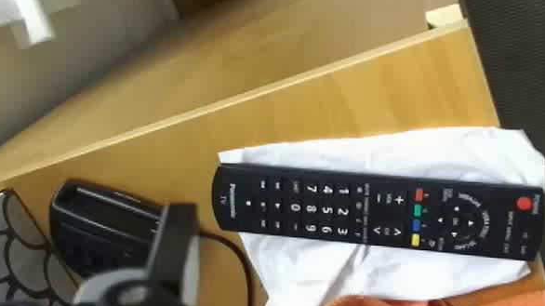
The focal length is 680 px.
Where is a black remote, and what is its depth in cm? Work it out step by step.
Pixel: (428, 215)
Endpoints: (212, 196), (543, 224)
Size in the image = sqrt((543 - 212)**2 + (224 - 196)**2) = 332 px
Physical size ~ 21.2 cm
Depth = focal length * physical size / size in the image = 680 * 21.2 / 332 = 43.4 cm
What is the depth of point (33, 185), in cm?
53.8
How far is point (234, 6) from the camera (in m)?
1.11
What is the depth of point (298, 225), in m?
0.46
